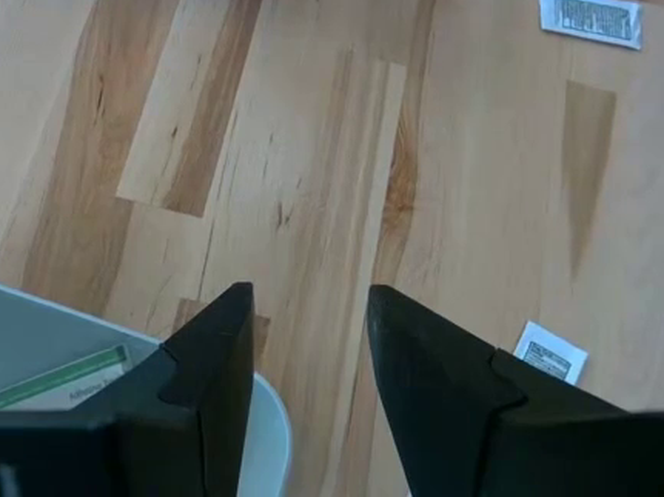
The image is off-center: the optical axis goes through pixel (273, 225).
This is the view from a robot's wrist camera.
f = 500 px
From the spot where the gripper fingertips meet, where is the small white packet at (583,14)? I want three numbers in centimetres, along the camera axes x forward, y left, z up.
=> (19.1, -17.9, 14.8)
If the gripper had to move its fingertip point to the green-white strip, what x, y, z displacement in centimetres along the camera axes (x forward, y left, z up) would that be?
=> (11.1, 8.4, -4.0)
